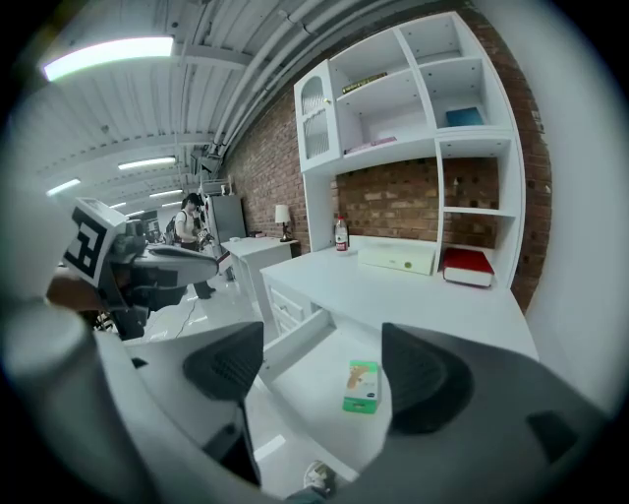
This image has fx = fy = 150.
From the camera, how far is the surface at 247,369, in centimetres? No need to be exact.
Looks like 6cm.

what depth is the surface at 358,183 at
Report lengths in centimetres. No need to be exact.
I'd estimate 94cm.

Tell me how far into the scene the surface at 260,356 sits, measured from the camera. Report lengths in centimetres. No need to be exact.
About 8cm.

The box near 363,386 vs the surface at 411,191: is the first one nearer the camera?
Yes

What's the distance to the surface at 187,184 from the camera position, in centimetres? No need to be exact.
It's about 358cm away.

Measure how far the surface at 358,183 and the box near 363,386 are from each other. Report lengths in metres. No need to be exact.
It comes to 1.04m.

